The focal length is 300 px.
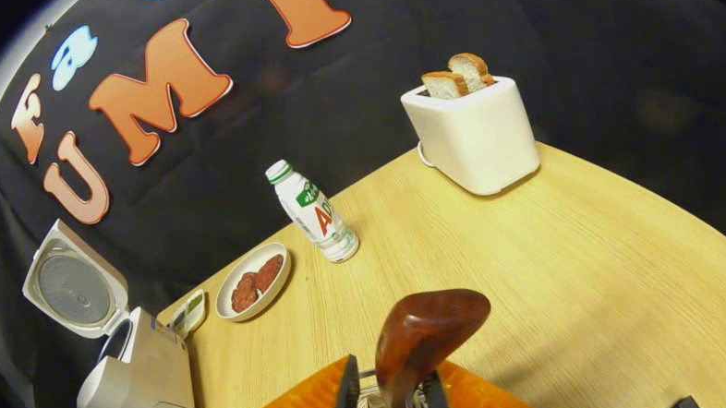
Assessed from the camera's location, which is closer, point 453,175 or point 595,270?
point 595,270

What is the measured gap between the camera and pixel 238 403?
0.296 metres

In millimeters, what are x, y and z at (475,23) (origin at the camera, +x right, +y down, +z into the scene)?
(277, -546, 595)

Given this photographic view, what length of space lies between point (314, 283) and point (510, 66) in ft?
2.562

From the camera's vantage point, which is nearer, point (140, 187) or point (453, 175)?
point (453, 175)

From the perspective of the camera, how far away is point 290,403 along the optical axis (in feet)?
0.287

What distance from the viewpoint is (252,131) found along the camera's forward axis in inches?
26.32

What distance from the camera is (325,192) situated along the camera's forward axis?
786 millimetres

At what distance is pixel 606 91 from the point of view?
0.494 meters

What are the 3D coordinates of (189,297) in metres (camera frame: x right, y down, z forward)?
(-0.479, 0.276, 0.668)

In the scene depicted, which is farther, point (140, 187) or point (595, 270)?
point (140, 187)

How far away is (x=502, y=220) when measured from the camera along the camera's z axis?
0.341 meters

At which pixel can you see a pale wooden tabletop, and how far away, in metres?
[601,278], 0.197 metres

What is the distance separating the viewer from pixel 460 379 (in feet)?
0.334

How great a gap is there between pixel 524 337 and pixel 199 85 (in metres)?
0.799

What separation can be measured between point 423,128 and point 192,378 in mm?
661

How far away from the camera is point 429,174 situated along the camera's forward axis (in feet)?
1.816

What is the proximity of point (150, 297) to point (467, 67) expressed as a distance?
119.2 cm
